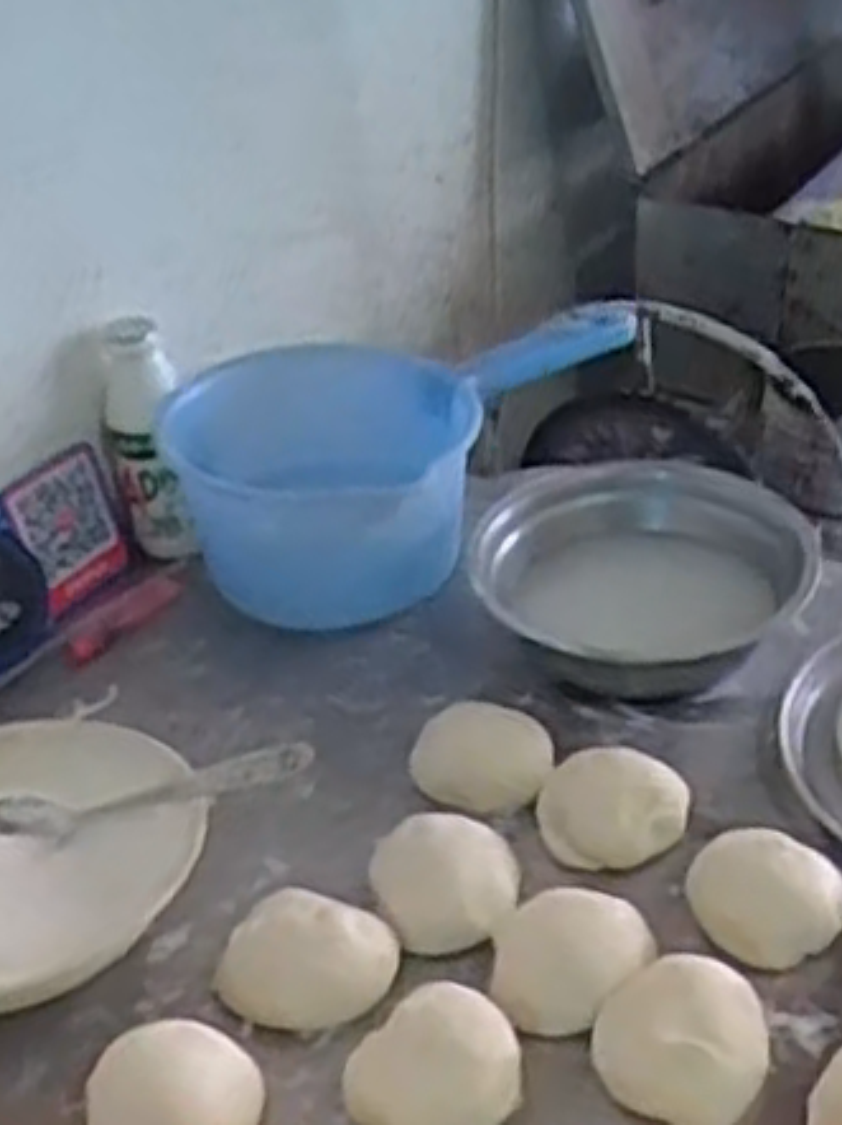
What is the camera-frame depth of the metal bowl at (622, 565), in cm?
88.6
